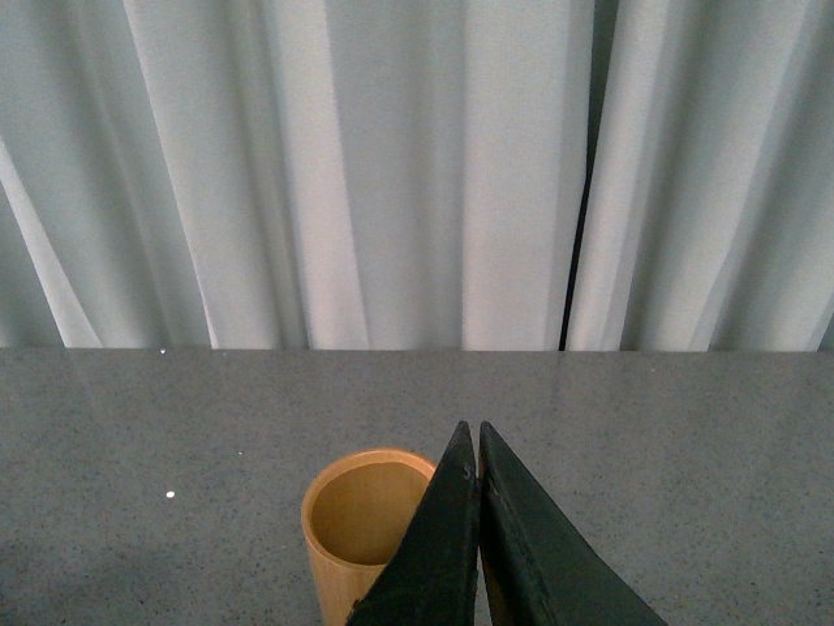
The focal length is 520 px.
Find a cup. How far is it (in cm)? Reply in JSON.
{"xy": [362, 498], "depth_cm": 30.4}
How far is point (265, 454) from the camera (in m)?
0.490
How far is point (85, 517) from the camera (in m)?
0.429
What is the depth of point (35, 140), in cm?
51.2
